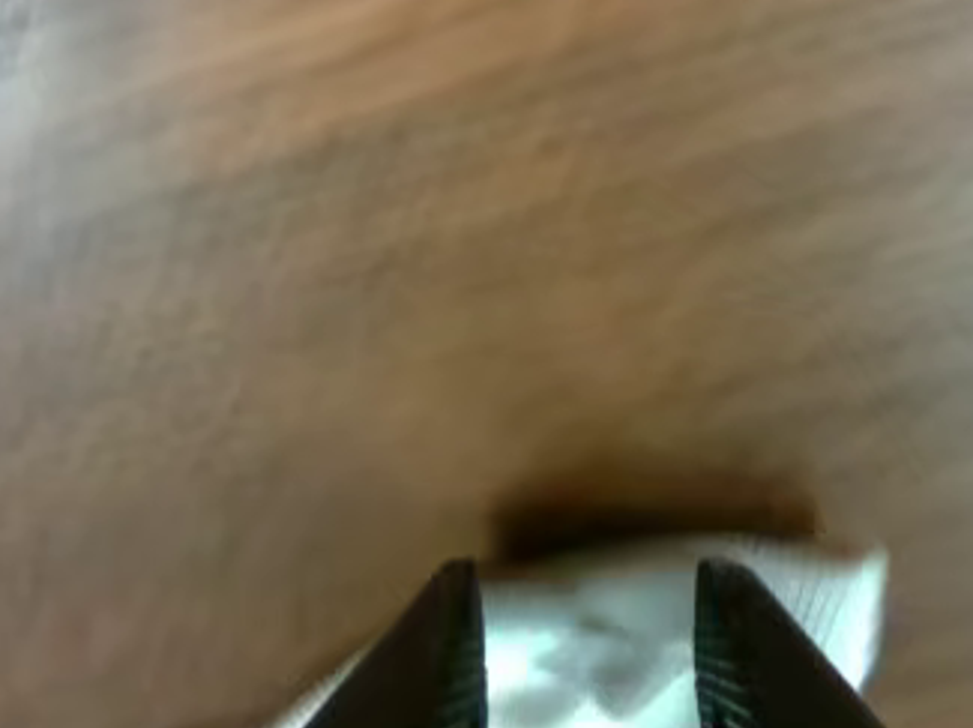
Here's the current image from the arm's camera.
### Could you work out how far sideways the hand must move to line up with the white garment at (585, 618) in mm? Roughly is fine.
3 left

